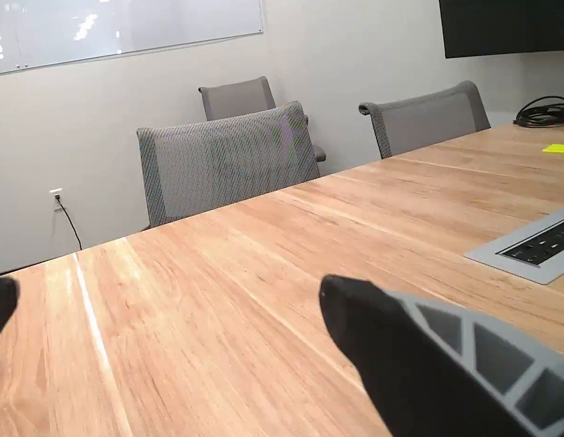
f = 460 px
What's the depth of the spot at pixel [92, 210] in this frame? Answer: Roughly 247.0 centimeters from the viewpoint.
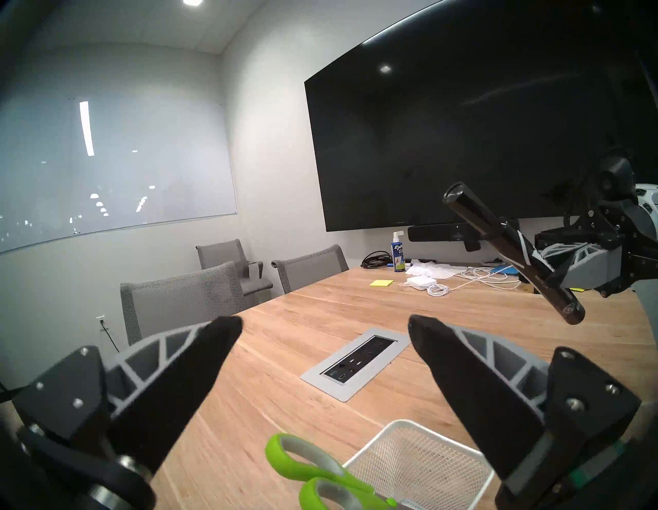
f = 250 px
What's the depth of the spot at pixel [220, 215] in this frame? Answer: Roughly 251.8 centimeters from the viewpoint.
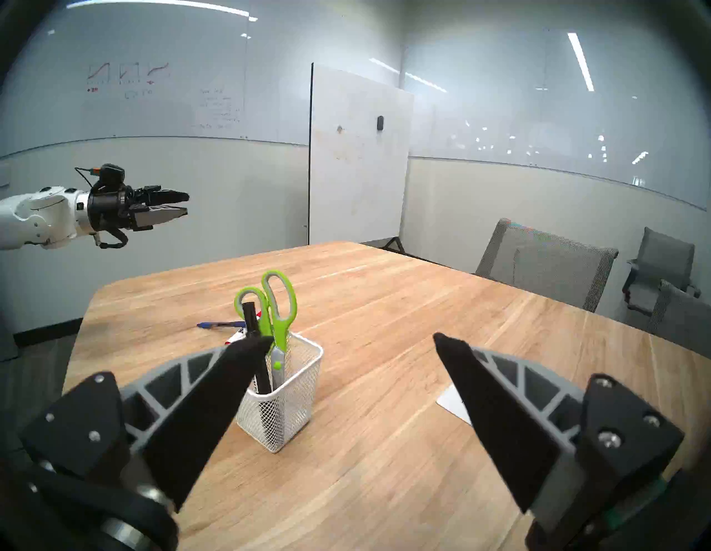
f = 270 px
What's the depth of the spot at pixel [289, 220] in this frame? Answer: Roughly 241.9 centimeters from the viewpoint.
